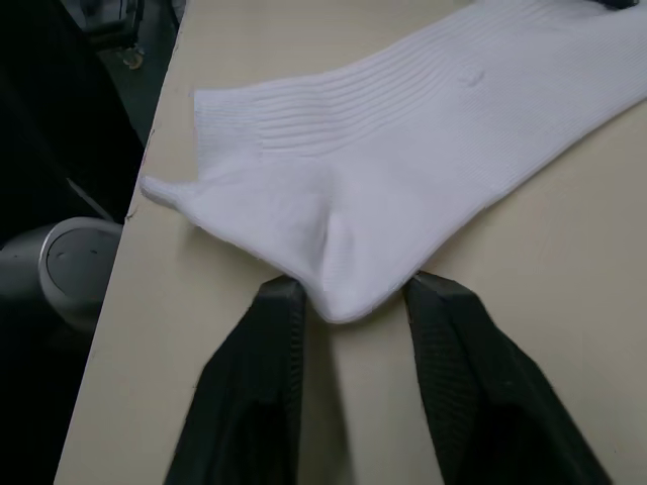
Ranking the surface at <174, 260> and the surface at <426, 354> by depth, the farther comes out as the surface at <174, 260>.
As far as I can tell, the surface at <276, 158> is 5.1 in from the camera.
The surface at <62, 230> is at a depth of 10.6 in.
Between the surface at <447, 117> and the surface at <483, 349>, the one closer to the camera is the surface at <483, 349>.
The range from the camera to the surface at <400, 141> is 5.1 in.
Going straight from the surface at <276, 158> to the surface at <174, 260> covers 1.8 in.
